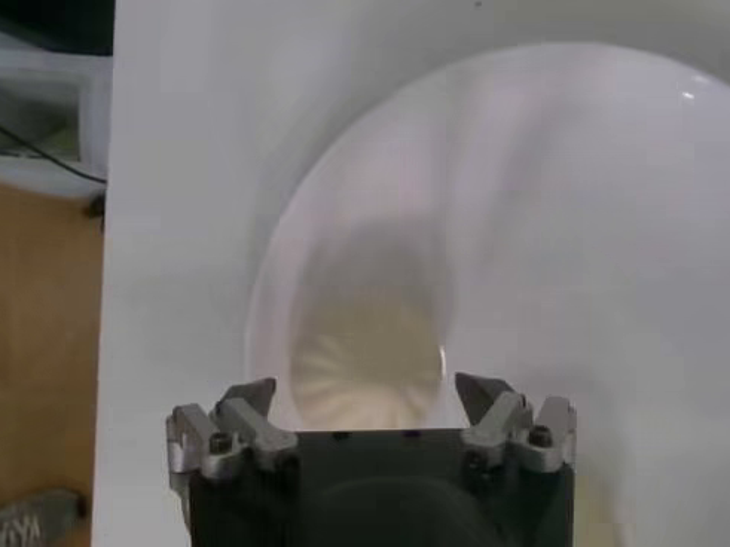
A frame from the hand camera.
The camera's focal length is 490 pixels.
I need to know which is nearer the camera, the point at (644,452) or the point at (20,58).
The point at (644,452).
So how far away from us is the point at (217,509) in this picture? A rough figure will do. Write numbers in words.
One hundred thirty-two millimetres.
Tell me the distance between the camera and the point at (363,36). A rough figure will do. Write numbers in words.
Two hundred seventy millimetres.
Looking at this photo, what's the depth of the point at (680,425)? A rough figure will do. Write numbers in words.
Two hundred seventy-four millimetres.
